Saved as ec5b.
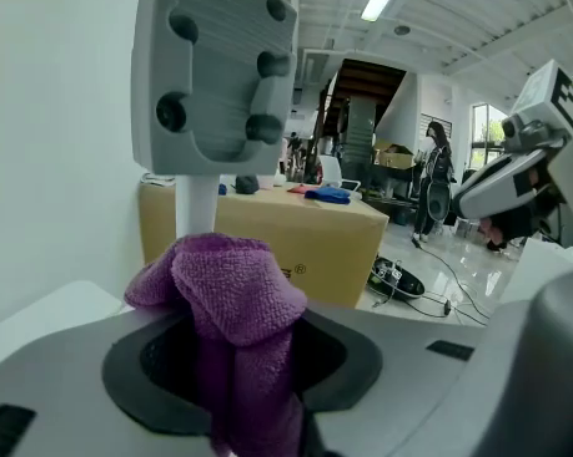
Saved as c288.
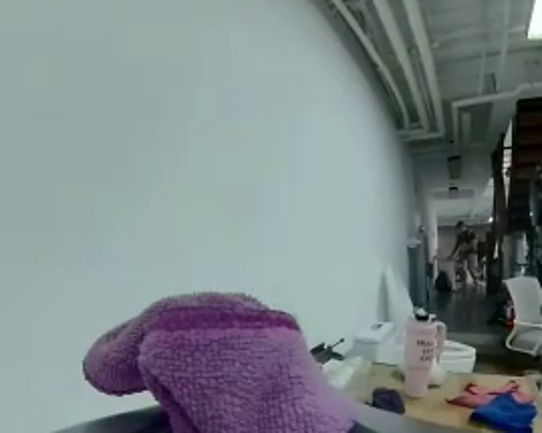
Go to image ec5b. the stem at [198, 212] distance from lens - 0.07 m
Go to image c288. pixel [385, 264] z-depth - 2.09 m
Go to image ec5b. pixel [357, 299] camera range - 0.63 m
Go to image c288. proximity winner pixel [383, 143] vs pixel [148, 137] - pixel [148, 137]
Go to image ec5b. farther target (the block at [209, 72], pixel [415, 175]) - pixel [415, 175]
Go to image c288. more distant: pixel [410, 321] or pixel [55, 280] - pixel [410, 321]
